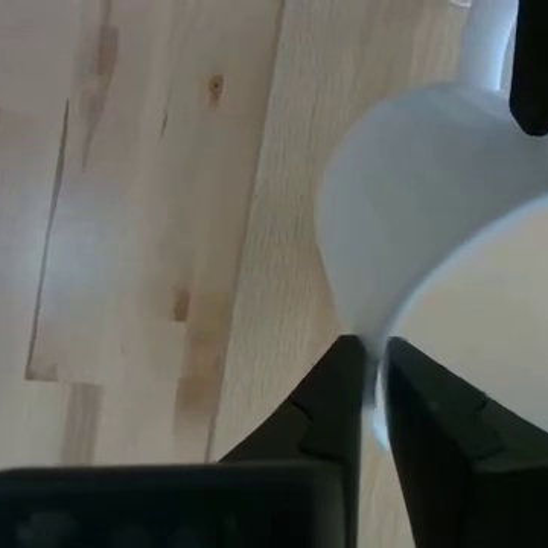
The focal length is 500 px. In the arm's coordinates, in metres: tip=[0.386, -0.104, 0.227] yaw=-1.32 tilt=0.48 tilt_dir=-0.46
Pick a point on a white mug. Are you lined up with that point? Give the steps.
White mug: pixel (492, 288)
Going straight down, the gripper lands at: (239, 304)
Gap right in the image ≈ 0.052 m
Gap up in the image ≈ 0.016 m
Image right, in the arm's axes = (cos(yaw), sin(yaw)) = (cos(-1.32), sin(-1.32)) = (0.248, -0.969)
Image up, in the arm's axes = (-sin(yaw), cos(yaw)) = (0.969, 0.248)
Move = gap right × image right + gap up × image up = 0.052 × (0.248, -0.969) + 0.016 × (0.969, 0.248) = (0.028, -0.046) m
Target = tip + move = (0.386, -0.104) + (0.028, -0.046) = (0.414, -0.150) m
Length of the move = √(0.028² + (-0.046)²) = 0.054 m
Lined up (within 0.02 m)? 0.054 ≥ 0.02, so no
